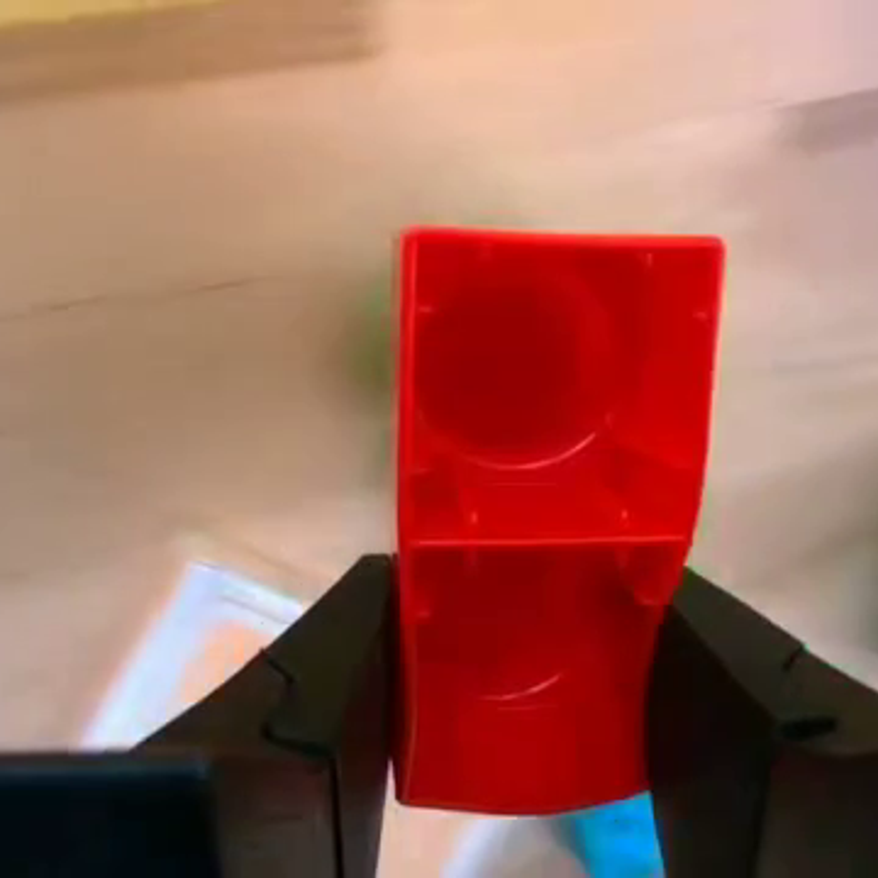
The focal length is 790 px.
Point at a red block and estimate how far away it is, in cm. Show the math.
Location: (557, 345)
Endpoints: (544, 809), (562, 234)
Apparent size = √((562 − 544)² + (809 − 234)²) = 575 px
True size ≈ 6.2 cm
Distance from the camera = focal length × true size / apparent size = 790 × 6.2 / 575 = 8.5 cm
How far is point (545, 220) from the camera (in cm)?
16.4
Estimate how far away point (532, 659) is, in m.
0.084
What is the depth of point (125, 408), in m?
0.144
